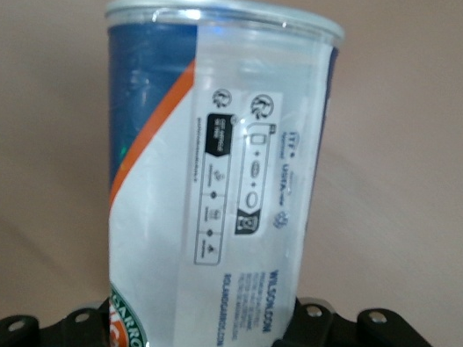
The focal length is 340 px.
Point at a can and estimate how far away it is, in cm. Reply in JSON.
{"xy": [220, 80], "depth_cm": 8.9}
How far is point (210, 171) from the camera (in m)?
0.092
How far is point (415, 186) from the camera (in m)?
0.263
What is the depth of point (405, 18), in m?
0.253
